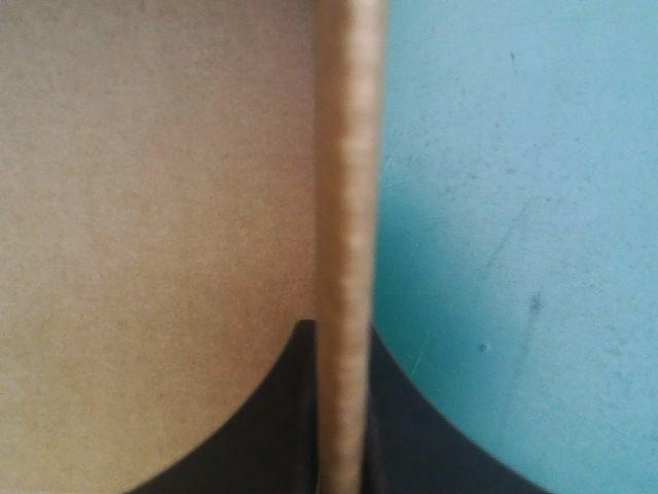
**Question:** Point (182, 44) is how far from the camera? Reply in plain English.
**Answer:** The camera is 14.3 centimetres from point (182, 44).

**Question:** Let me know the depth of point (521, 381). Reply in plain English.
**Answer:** That's 28.2 centimetres.

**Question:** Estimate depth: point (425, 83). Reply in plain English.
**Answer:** Maybe 31.6 centimetres.

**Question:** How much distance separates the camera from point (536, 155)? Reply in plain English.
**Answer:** 29.6 centimetres.

